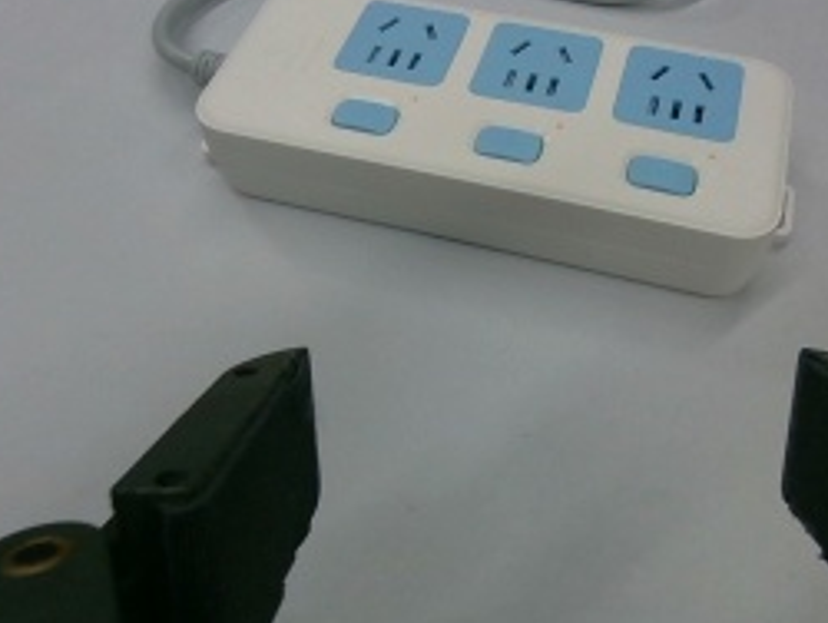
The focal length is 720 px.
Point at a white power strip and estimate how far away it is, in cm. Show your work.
Position in the image: (574, 147)
Edges: (210, 83), (787, 187)
Size in pixels = √((787 − 210)² + (187 − 83)²) = 586 px
Actual size ≈ 16.7 cm
Depth = focal length × actual size ÷ size in pixels = 720 × 16.7 ÷ 586 = 20.5 cm
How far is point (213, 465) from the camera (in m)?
0.071
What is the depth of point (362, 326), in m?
0.202
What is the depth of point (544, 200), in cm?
19.0
